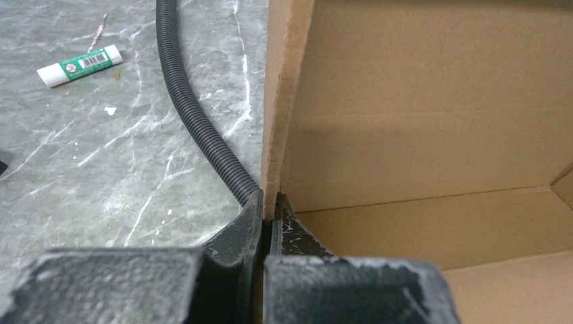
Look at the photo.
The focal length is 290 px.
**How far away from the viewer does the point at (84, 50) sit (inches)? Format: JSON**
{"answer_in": 13.5}

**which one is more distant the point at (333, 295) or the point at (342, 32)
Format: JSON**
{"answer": "point at (342, 32)"}

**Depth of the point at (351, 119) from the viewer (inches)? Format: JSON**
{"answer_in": 6.5}

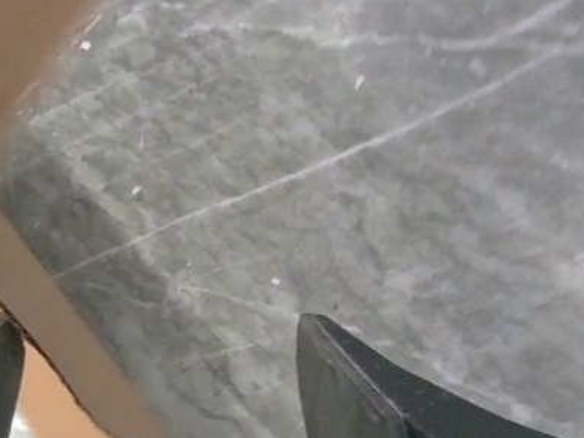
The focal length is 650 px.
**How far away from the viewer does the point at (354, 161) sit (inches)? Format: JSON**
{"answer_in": 12.9}

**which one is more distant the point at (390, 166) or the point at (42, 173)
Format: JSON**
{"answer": "point at (42, 173)"}

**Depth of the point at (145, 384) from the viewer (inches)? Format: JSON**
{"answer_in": 12.7}

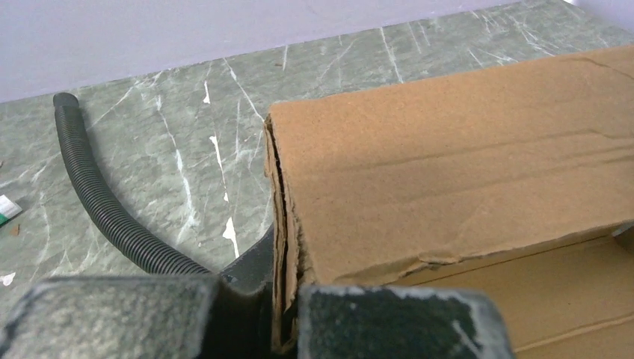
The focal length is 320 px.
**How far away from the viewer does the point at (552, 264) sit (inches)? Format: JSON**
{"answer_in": 9.8}

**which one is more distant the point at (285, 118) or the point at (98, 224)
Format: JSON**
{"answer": "point at (98, 224)"}

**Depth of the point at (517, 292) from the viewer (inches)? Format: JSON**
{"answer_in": 9.2}

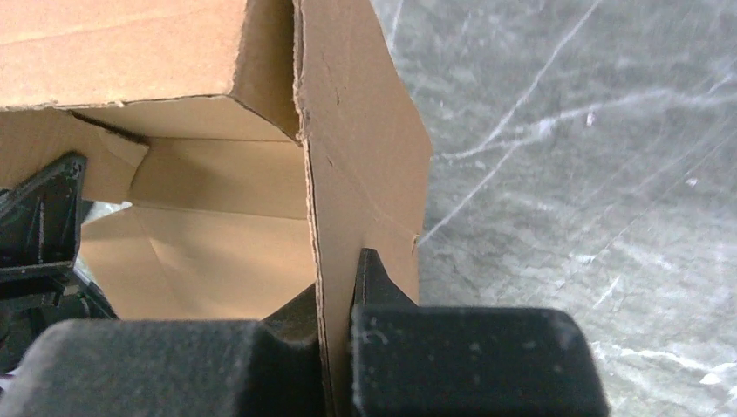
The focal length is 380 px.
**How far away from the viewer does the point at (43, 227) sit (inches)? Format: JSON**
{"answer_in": 10.5}

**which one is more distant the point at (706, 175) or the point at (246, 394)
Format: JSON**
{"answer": "point at (706, 175)"}

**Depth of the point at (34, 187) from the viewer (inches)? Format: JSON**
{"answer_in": 10.2}

